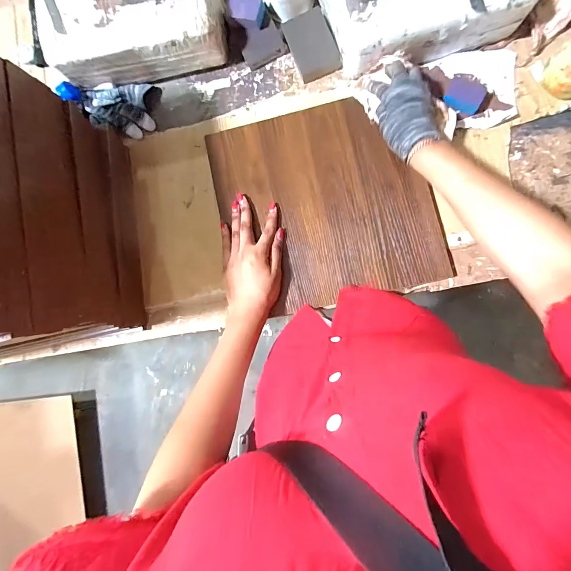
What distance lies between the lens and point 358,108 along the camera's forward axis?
1.626 ft

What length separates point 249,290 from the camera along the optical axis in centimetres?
49.0

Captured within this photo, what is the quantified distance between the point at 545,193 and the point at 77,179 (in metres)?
0.693

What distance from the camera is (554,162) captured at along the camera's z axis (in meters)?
0.467

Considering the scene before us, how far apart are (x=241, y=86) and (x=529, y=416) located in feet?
1.966

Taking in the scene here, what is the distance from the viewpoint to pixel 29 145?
1.308 ft

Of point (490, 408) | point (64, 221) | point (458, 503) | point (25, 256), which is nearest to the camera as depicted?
point (458, 503)

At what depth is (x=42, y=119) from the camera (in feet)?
1.373

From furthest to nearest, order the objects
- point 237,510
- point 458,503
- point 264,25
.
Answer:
point 264,25
point 237,510
point 458,503

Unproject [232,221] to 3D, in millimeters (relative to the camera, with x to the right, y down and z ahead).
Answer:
(-82, -106, 524)

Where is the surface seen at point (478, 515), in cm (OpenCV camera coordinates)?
(9.2, 10.6, 16.2)

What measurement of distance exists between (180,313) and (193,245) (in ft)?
0.378

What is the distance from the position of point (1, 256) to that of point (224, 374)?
0.264 meters

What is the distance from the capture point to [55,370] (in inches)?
66.86

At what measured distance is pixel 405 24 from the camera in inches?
15.95

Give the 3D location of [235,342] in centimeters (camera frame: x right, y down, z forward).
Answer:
(-6.4, 7.1, 45.6)

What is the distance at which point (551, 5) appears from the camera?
43.2cm

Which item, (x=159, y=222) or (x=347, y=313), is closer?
(x=347, y=313)

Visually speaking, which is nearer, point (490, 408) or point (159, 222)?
point (490, 408)

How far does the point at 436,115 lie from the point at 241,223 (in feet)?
1.115

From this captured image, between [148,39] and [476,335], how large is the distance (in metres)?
1.199

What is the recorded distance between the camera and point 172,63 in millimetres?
518

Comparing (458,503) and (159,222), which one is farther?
(159,222)
